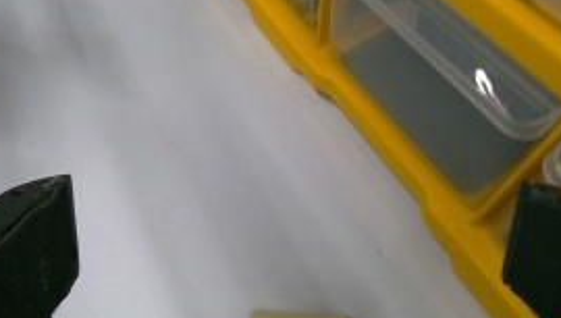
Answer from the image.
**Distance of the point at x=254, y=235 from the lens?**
about 22.6 cm

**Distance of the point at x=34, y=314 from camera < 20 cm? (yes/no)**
yes

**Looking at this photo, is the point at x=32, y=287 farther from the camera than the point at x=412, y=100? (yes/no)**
no

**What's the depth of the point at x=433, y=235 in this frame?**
about 22.4 cm

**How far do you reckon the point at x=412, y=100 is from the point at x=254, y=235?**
about 9.8 cm

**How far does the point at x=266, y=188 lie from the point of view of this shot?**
about 23.9 cm

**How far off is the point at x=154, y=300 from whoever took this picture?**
about 21.1 cm

